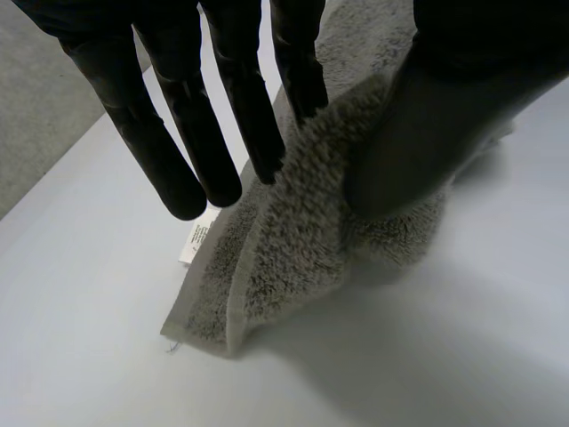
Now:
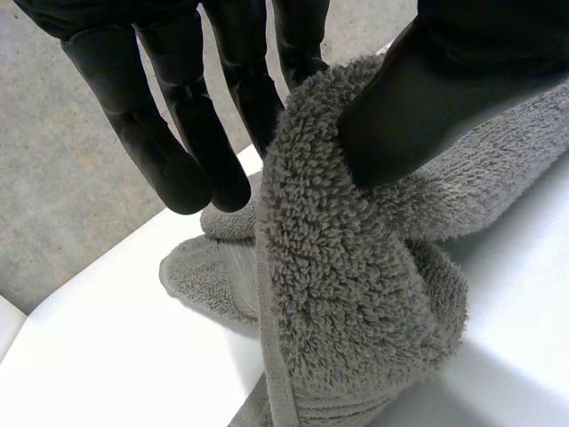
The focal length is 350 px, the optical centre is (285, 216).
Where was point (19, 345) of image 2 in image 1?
out of view
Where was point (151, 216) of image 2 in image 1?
[18, 199]
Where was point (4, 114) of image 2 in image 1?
out of view
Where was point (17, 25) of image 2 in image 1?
out of view
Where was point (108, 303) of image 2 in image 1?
out of view
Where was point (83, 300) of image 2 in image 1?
out of view
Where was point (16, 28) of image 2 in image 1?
out of view
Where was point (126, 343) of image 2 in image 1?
[23, 346]
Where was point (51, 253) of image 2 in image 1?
out of view
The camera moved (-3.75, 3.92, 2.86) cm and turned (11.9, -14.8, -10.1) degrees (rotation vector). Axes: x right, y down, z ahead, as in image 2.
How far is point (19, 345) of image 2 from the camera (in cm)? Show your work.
In image 1: out of view, so can't triangulate
Depth ≈ 50.8 cm
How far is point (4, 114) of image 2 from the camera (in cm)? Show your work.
In image 1: out of view, so can't triangulate
Depth ≈ 55.7 cm
